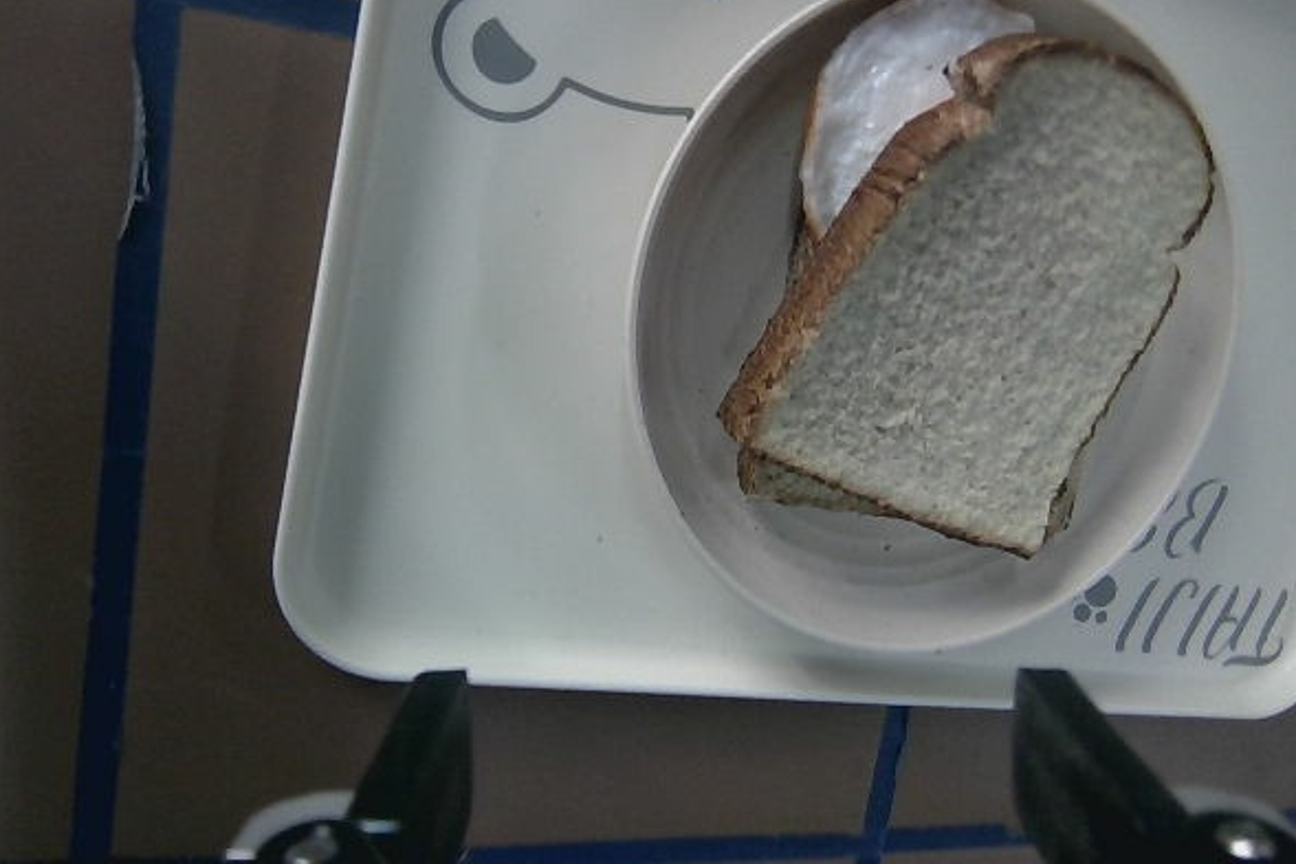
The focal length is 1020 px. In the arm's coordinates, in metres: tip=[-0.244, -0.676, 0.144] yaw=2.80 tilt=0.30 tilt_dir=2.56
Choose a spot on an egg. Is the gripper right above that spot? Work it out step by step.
Egg: at (885, 73)
Where the gripper would land: (557, 458)
Gap right in the image ≈ 0.081 m
Gap up in the image ≈ 0.105 m
Image right, in the arm's axes = (cos(yaw), sin(yaw)) = (cos(2.80), sin(2.80)) = (-0.942, 0.335)
Image up, in the arm's axes = (-sin(yaw), cos(yaw)) = (-0.335, -0.942)
Move = gap right × image right + gap up × image up = 0.081 × (-0.942, 0.335) + 0.105 × (-0.335, -0.942) = (-0.111, -0.072) m
Goal = tip + move = (-0.244, -0.676) + (-0.111, -0.072) = (-0.355, -0.748) m
Length of the move = √((-0.111)² + (-0.072)²) = 0.132 m
Lined up (within 0.02 m)? 0.132 ≥ 0.02, so no
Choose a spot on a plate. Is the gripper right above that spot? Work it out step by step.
Plate: at (852, 579)
Where the gripper would land: (557, 458)
Gap right in the image ≈ 0.093 m
Gap up in the image ≈ -0.047 m
Image right, in the arm's axes = (cos(yaw), sin(yaw)) = (cos(2.80), sin(2.80)) = (-0.942, 0.335)
Image up, in the arm's axes = (-sin(yaw), cos(yaw)) = (-0.335, -0.942)
Move = gap right × image right + gap up × image up = 0.093 × (-0.942, 0.335) + (-0.047) × (-0.335, -0.942) = (-0.072, 0.075) m
Goal = tip + move = (-0.244, -0.676) + (-0.072, 0.075) = (-0.316, -0.601) m
Length of the move = √((-0.072)² + 0.075²) = 0.104 m
Lined up (within 0.02 m)? 0.104 ≥ 0.02, so no
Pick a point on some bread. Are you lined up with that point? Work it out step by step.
Bread: at (929, 379)
Where the gripper would land: (557, 458)
Gap right in the image ≈ 0.085 m
Gap up in the image ≈ 0.028 m
Image right, in the arm's axes = (cos(yaw), sin(yaw)) = (cos(2.80), sin(2.80)) = (-0.942, 0.335)
Image up, in the arm's axes = (-sin(yaw), cos(yaw)) = (-0.335, -0.942)
Move = gap right × image right + gap up × image up = 0.085 × (-0.942, 0.335) + 0.028 × (-0.335, -0.942) = (-0.089, 0.002) m
Goal = tip + move = (-0.244, -0.676) + (-0.089, 0.002) = (-0.333, -0.674) m
Length of the move = √((-0.089)² + 0.002²) = 0.089 m
Lined up (within 0.02 m)? 0.089 ≥ 0.02, so no
